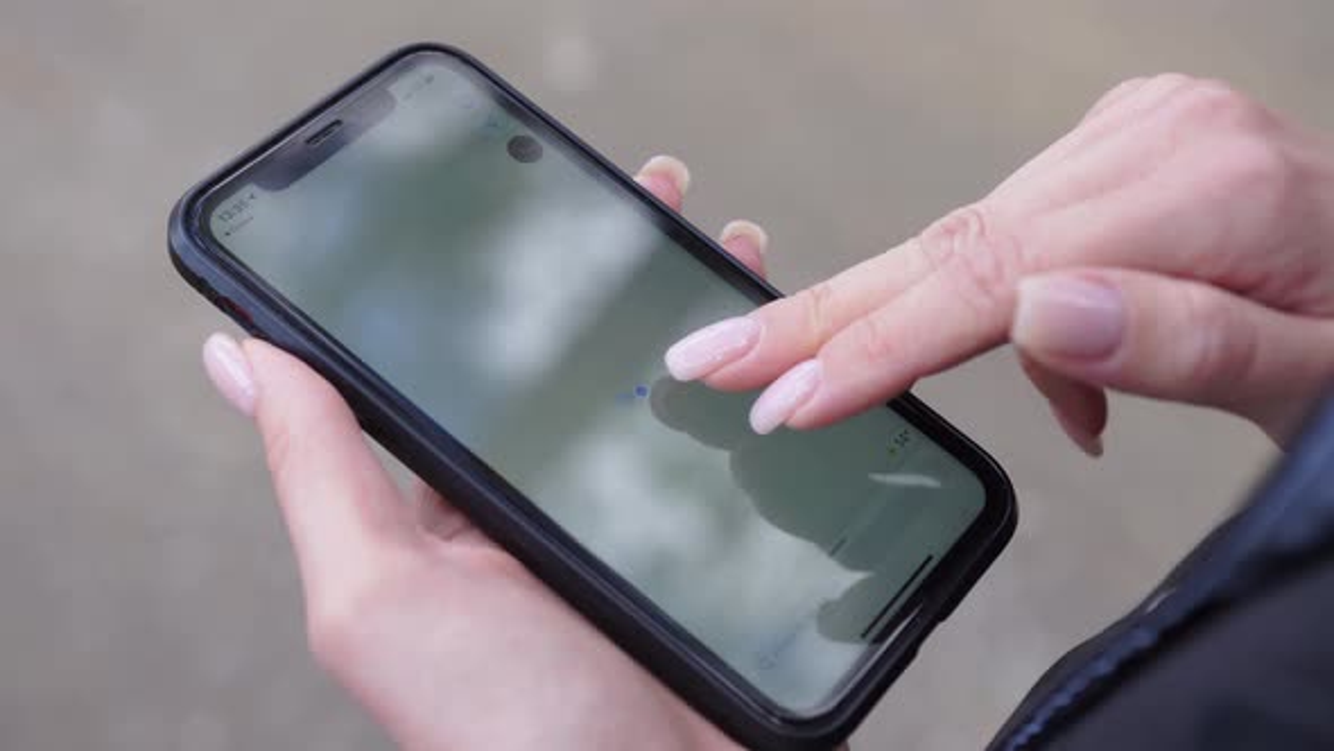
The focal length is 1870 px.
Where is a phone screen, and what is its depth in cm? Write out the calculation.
Position in the image: (586, 374)
Opposite edges: (301, 136), (891, 618)
Span in pixels = √((891 - 301)² + (618 - 136)²) = 762 px
Physical span ≈ 11.8 cm
Depth = focal length · physical span / span in pixels = 1870 · 11.8 / 762 = 29.0 cm
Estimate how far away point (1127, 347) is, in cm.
24.3
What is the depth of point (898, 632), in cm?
27.9
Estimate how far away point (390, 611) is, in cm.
25.8
